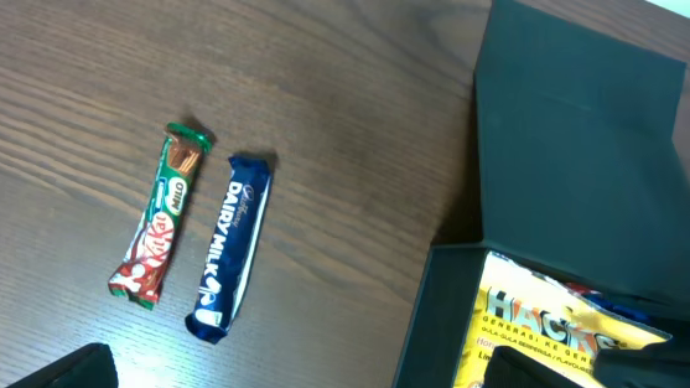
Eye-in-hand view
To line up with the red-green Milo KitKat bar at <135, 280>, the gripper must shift left.
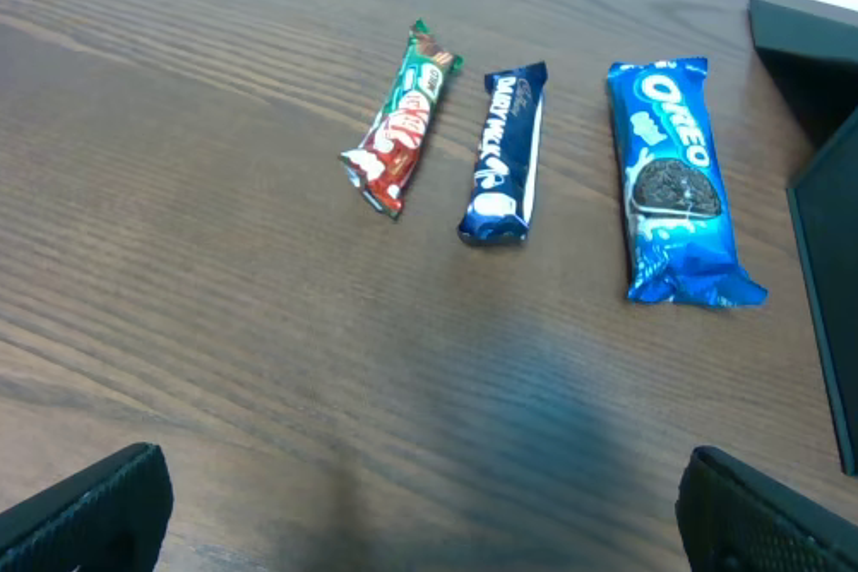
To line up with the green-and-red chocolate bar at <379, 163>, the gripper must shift left.
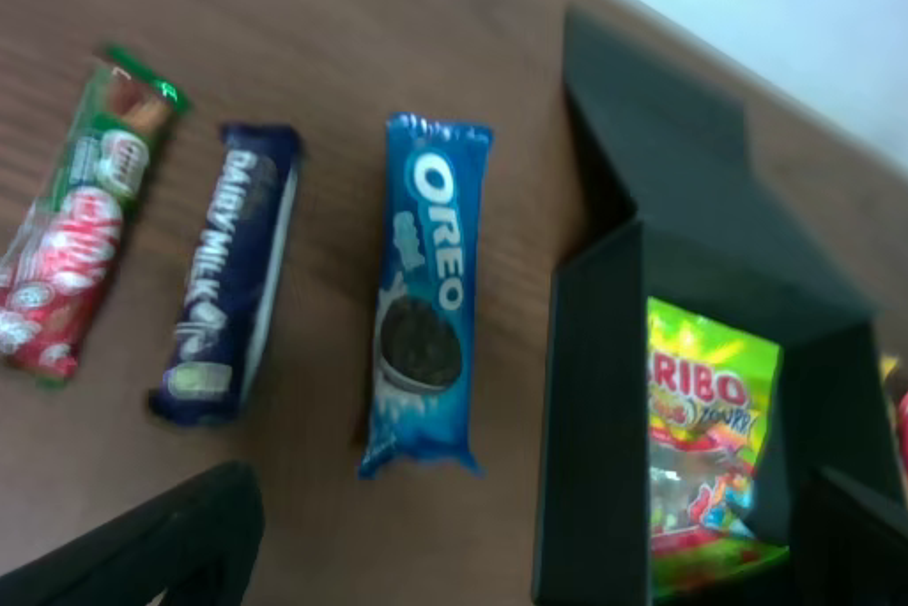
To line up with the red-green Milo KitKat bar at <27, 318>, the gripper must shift left.
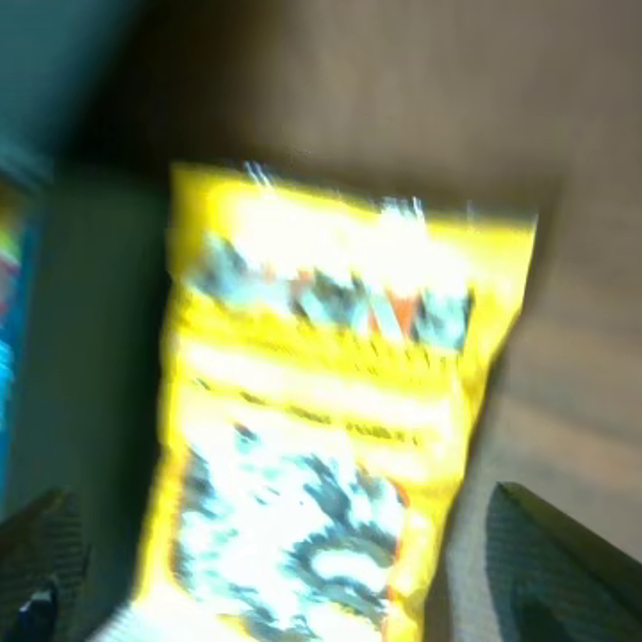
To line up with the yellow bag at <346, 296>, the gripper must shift right.
